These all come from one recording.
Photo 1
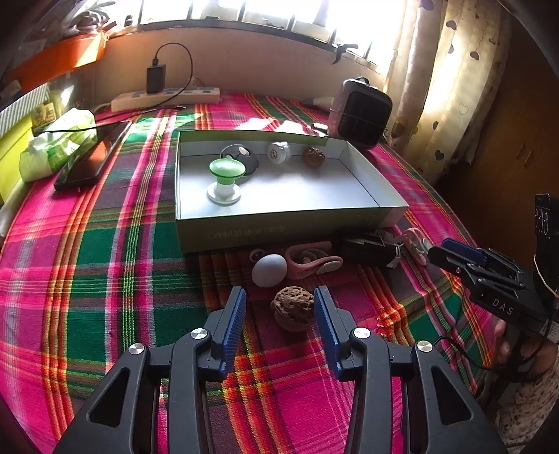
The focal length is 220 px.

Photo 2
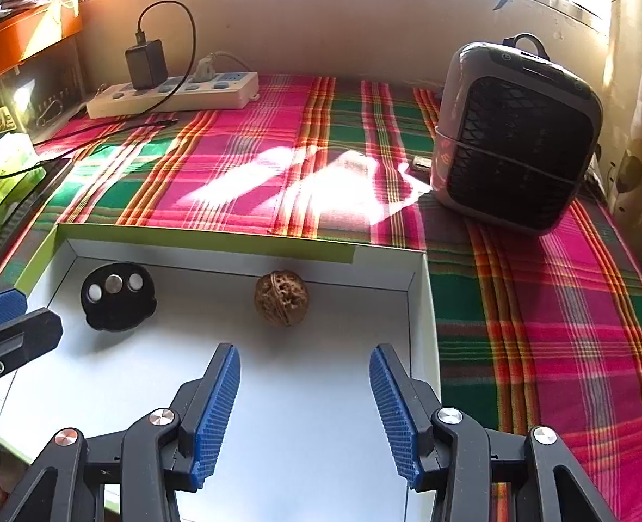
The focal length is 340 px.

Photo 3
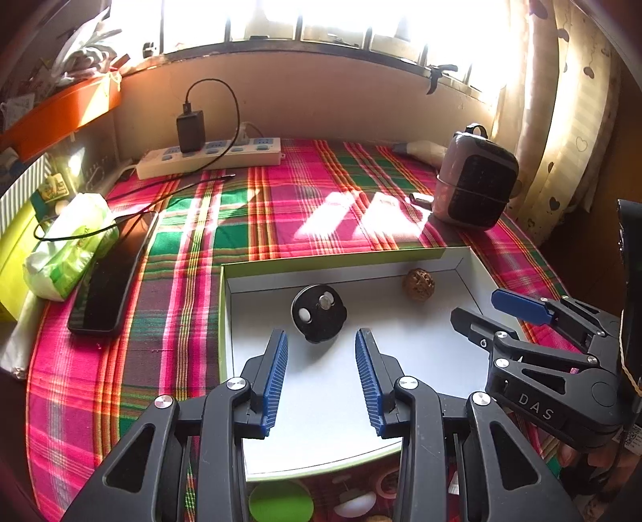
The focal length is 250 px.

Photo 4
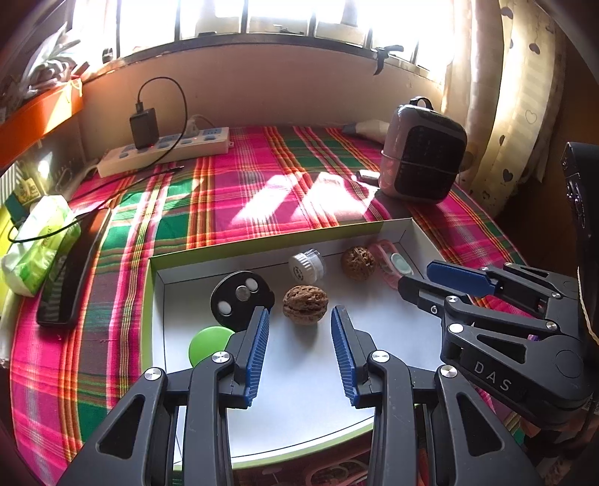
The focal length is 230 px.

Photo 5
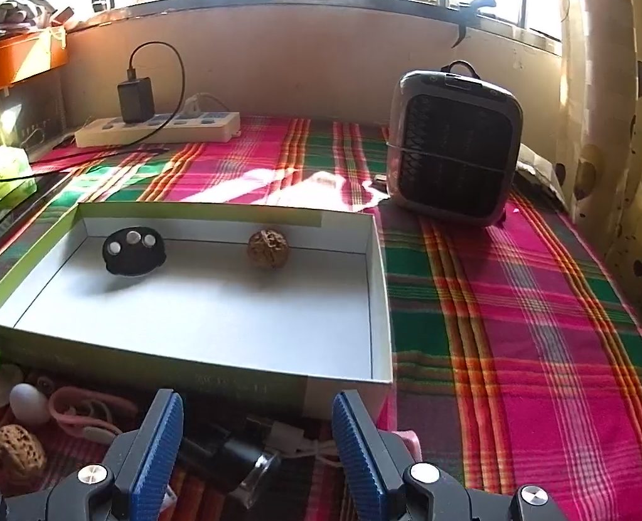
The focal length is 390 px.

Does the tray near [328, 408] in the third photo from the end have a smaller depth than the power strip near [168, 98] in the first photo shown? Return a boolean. True
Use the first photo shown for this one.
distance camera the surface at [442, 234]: 27.9 centimetres
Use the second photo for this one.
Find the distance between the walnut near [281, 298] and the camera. 16.5 centimetres
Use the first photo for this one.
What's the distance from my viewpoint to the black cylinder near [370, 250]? 17.8 centimetres
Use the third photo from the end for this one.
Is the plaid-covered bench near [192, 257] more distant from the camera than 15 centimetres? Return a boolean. True
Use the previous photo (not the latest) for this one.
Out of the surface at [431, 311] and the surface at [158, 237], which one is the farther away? The surface at [158, 237]
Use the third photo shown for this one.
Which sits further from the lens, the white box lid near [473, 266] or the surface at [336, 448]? The white box lid near [473, 266]
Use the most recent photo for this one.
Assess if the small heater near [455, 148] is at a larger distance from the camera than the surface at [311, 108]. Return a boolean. False
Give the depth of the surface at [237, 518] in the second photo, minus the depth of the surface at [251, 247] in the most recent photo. -15.3 centimetres
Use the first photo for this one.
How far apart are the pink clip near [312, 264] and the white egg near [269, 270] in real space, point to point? 3.4 centimetres
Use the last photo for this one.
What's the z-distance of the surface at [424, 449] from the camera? 17.2 centimetres
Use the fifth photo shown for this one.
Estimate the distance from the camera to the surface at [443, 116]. 30.0 centimetres
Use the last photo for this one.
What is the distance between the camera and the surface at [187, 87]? 58.8 centimetres
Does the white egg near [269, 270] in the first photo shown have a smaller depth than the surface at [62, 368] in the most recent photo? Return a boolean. True
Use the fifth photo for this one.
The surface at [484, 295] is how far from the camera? 27.5 centimetres
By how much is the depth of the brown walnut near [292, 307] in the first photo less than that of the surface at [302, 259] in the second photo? 6.4 centimetres
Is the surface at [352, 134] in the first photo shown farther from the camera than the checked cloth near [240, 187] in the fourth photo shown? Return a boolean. True
